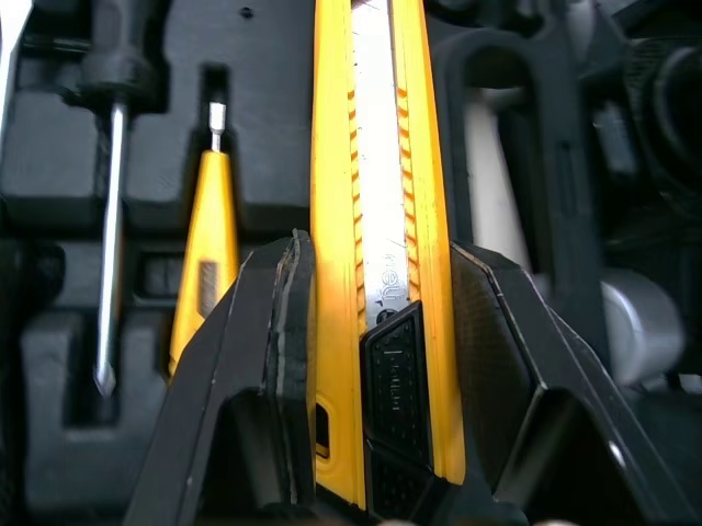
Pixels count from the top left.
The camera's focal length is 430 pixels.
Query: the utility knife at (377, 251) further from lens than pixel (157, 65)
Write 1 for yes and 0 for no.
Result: 0
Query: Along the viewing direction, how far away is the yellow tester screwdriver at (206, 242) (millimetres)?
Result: It's 115 millimetres away.
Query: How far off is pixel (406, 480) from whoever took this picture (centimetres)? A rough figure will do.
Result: It's roughly 8 centimetres from the lens.
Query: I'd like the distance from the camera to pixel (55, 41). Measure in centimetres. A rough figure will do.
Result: Maybe 12 centimetres.
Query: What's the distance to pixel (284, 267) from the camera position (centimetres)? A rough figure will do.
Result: 8 centimetres from the camera.
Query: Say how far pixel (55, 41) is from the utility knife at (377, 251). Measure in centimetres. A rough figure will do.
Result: Roughly 11 centimetres in a straight line.
